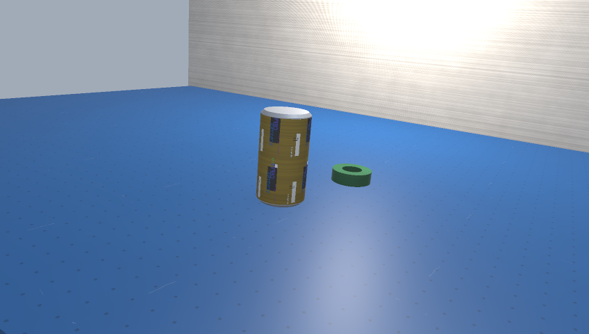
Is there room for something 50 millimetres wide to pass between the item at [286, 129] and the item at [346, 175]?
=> yes
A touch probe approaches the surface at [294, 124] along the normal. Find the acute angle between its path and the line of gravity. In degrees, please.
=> about 90 degrees
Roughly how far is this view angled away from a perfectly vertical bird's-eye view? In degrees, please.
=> about 73 degrees
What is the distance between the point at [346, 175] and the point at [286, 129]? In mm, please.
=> about 171 millimetres
